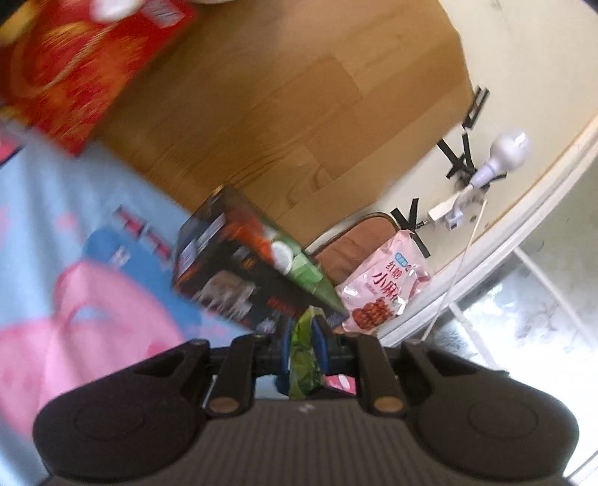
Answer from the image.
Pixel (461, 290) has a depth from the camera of 70.6 cm.
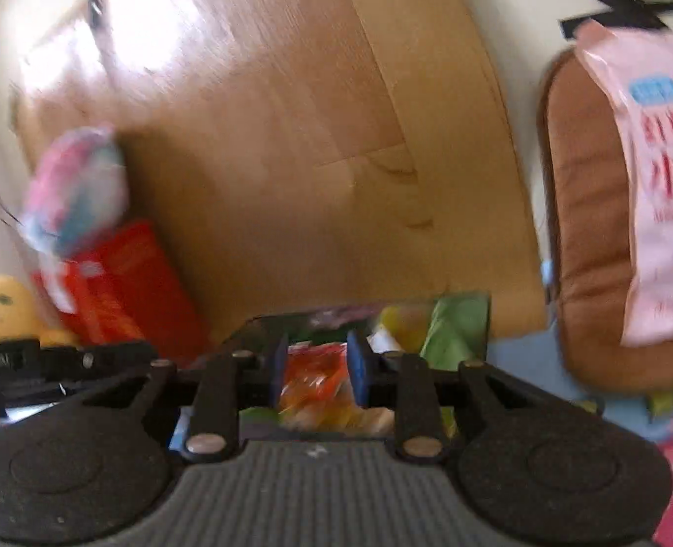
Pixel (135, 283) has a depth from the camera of 37.6 cm.
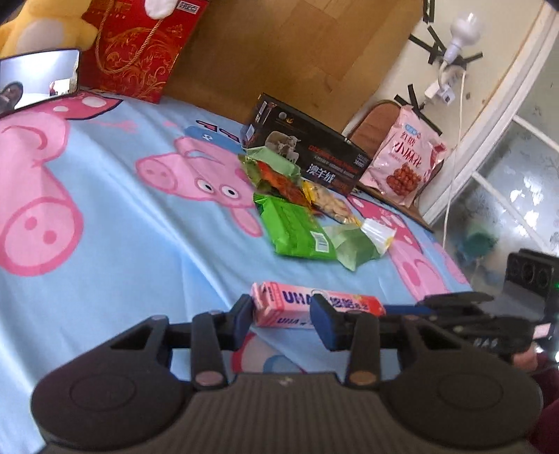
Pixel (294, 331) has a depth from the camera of 16.8 cm.
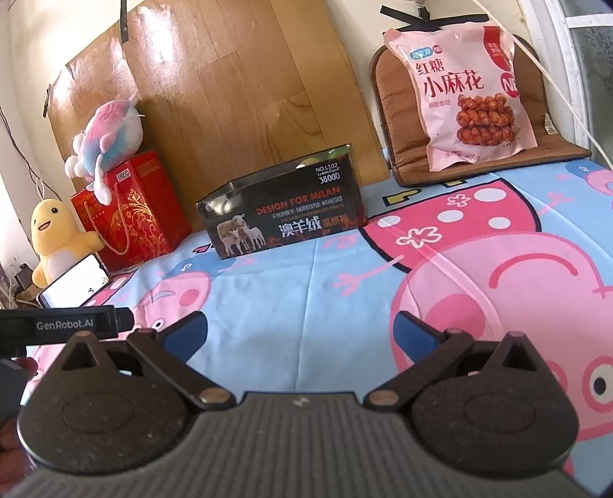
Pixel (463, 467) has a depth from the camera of 3.2 cm.
